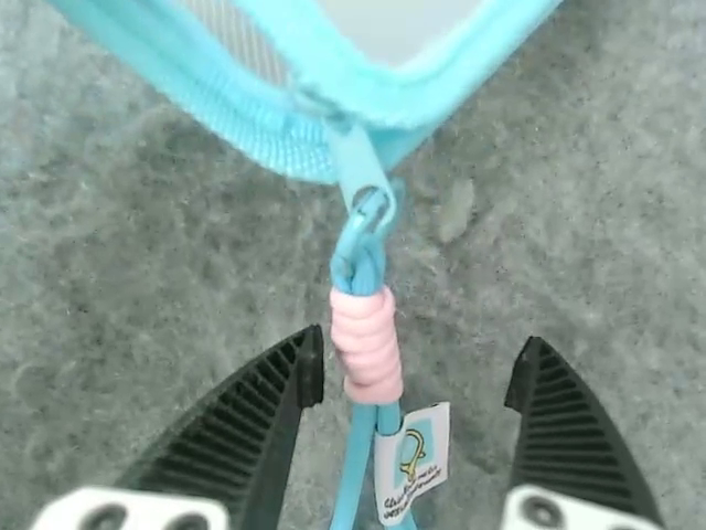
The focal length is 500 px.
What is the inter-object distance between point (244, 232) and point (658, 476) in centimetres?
16.5

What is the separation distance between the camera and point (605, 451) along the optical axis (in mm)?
89

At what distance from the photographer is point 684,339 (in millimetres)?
177

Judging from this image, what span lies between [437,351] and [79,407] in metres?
0.12

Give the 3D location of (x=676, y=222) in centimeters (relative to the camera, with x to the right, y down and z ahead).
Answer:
(11.9, -1.3, 18.2)

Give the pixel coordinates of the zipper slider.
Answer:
(359, 177)

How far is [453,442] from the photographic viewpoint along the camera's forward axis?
169mm

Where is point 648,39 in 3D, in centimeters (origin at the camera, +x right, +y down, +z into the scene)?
(11.4, -8.3, 19.0)

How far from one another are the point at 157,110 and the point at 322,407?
0.389 feet

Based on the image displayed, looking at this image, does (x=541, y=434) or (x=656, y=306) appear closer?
(x=541, y=434)

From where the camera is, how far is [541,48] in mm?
187

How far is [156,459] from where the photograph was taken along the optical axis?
0.08 m

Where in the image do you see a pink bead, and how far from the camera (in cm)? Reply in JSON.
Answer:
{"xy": [367, 342], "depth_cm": 11.8}

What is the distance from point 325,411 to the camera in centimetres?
16.9

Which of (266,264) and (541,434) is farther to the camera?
(266,264)

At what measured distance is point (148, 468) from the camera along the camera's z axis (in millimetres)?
80

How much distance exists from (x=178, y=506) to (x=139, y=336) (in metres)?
0.11

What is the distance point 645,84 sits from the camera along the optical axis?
18.8cm
